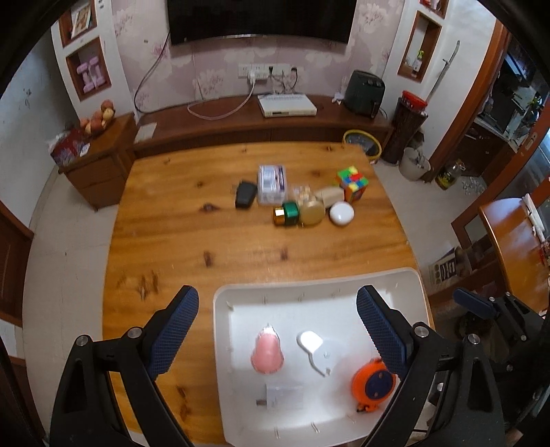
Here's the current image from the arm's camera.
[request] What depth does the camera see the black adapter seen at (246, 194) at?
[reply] 40.0 centimetres.
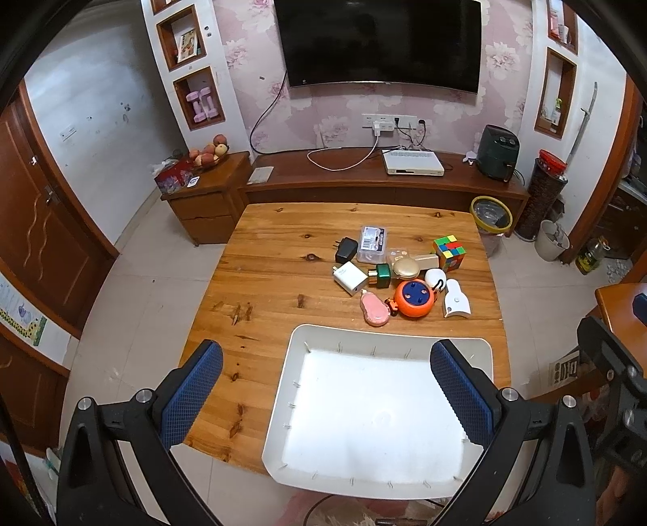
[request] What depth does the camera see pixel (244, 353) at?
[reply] 42.7 centimetres.
